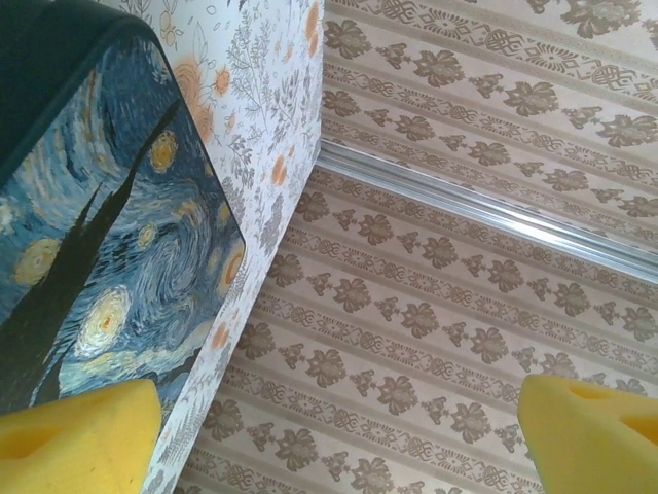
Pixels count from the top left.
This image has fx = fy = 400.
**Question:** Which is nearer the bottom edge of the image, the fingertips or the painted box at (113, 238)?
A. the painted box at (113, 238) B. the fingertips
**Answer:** B. the fingertips

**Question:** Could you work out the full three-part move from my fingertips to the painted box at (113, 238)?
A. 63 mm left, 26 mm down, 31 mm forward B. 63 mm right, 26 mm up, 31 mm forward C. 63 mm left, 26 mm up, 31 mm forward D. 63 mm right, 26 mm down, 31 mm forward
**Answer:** C. 63 mm left, 26 mm up, 31 mm forward

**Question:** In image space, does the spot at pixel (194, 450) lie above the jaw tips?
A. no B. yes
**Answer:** A. no

